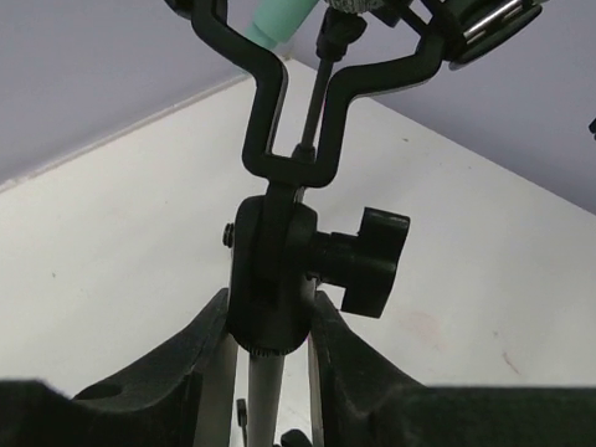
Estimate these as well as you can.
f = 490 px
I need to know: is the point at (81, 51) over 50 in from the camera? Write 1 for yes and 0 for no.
0
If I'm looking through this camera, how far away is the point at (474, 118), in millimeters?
Roughly 796 mm.
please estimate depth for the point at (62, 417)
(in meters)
0.040 m or so.
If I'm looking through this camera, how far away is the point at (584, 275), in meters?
0.615 m.
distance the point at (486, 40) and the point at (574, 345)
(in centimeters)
That's roughly 53.3 cm.
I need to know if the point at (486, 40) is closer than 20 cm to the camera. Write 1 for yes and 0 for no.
1
